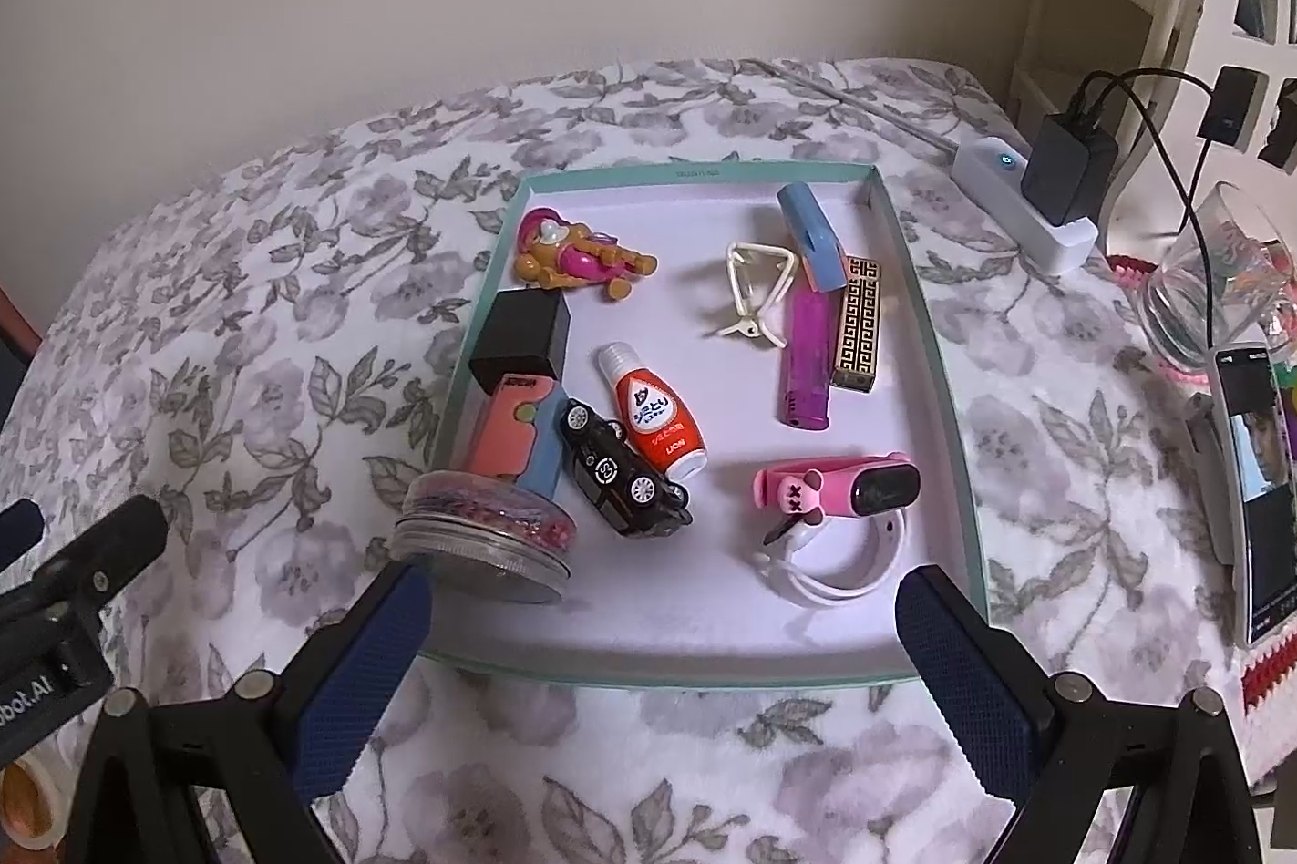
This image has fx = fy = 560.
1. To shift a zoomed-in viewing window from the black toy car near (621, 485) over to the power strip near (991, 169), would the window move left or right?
right
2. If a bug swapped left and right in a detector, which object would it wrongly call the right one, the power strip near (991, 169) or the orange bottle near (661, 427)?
the orange bottle
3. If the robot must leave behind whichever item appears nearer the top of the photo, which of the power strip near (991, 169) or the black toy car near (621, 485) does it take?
the black toy car
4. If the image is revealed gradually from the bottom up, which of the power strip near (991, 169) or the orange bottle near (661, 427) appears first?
the orange bottle
